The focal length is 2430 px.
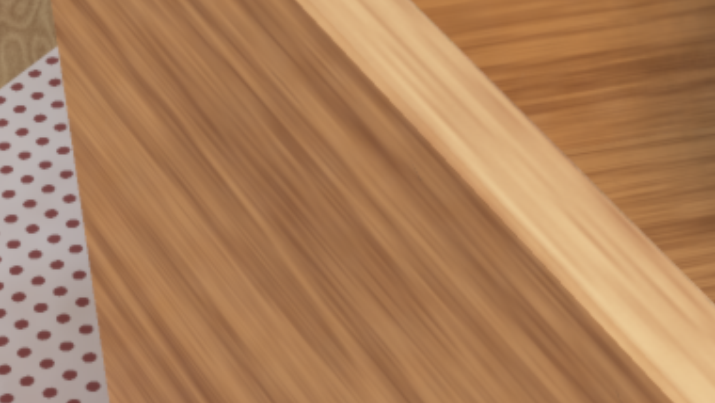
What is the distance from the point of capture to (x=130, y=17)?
1.378 feet

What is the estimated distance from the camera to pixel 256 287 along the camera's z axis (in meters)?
0.409

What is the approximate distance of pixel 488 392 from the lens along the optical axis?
1.093ft

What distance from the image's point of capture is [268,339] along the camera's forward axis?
16.27 inches

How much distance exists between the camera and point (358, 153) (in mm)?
346

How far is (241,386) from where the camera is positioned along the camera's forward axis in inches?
17.19

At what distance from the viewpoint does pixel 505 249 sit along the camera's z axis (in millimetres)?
312
